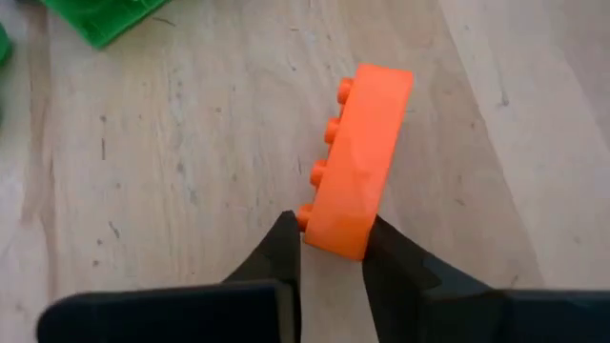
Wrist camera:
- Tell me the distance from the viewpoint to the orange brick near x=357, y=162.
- 3.5in
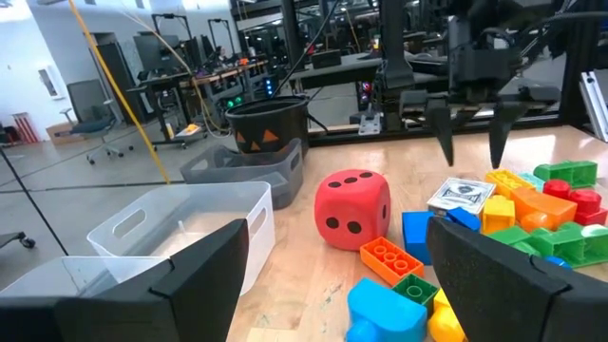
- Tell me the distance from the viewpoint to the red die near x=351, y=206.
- 13.8in
